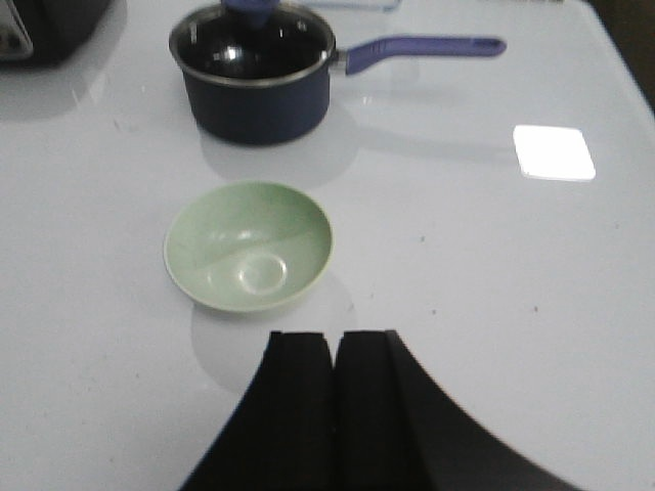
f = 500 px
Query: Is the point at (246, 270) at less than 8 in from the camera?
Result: No
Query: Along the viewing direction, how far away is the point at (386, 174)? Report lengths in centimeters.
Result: 53.6
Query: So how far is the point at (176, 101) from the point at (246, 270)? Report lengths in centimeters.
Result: 26.1
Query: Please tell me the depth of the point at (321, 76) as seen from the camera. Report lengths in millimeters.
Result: 530
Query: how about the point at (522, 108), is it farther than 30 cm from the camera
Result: Yes
